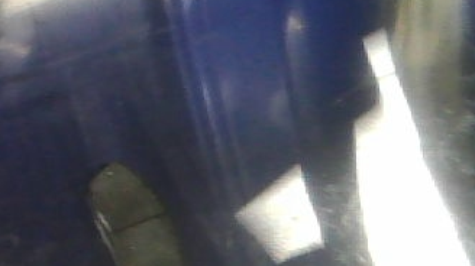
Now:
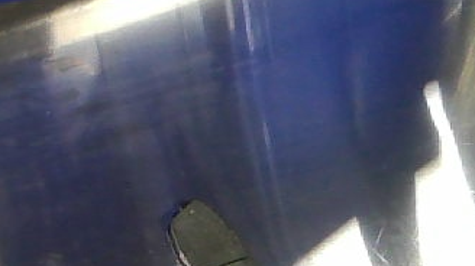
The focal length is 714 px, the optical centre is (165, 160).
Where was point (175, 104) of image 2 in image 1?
[98, 71]
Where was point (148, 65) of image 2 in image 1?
[72, 35]
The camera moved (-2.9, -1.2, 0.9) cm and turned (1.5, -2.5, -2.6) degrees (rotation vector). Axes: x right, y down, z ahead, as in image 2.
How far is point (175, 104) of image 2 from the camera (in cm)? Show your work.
Match in image 1: (98, 71)
Lens distortion: small
With the camera's turn undone = (98, 71) rotated by (-1.5, 2.5, 2.6) degrees = (133, 88)
Shift in x = 133 - 175 = -42 px
Pixels from centre = 133 - 165 = -32 px
Depth = (focal length * move right - pixels from centre * move ahead) / shift = (714 * (-2.9) - (-32) * 0.9) / (-42) = (-2070.6 - (-28.8)) / (-42) = -2041.8 / (-42) = 48.6 cm
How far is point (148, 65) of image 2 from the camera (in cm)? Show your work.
Match in image 1: (72, 35)
Lens distortion: small
With the camera's turn undone = (72, 35) rotated by (-1.5, 2.5, 2.6) degrees = (109, 51)
Shift in x = 109 - 148 = -39 px
Pixels from centre = 109 - 165 = -56 px
Depth = (focal length * move right - pixels from centre * move ahead) / shift = (714 * (-2.9) - (-56) * 0.9) / (-39) = (-2070.6 - (-50.4)) / (-39) = -2020.2 / (-39) = 51.8 cm
